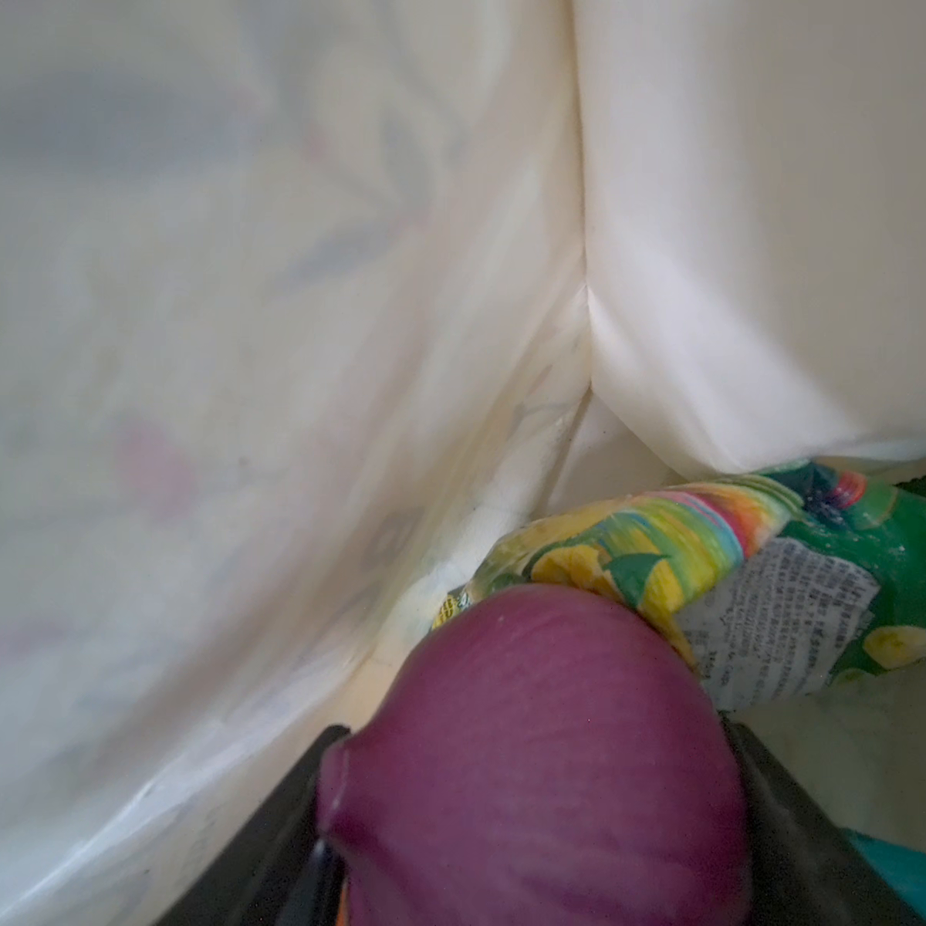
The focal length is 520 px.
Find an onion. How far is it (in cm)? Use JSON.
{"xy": [535, 792], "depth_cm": 6.7}
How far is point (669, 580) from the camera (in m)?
0.103
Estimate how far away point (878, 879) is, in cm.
6.4
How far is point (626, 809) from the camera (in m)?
0.068
